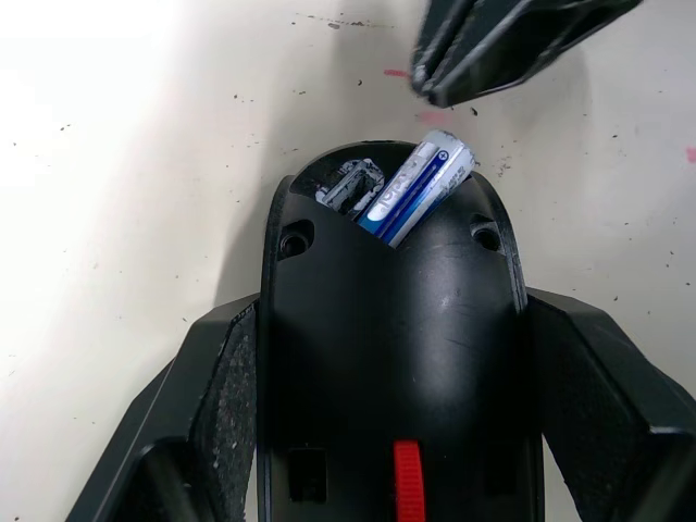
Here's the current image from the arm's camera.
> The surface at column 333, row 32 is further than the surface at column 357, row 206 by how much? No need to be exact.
5 cm.
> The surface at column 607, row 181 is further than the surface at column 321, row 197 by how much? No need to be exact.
3 cm.
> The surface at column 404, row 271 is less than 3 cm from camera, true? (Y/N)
N
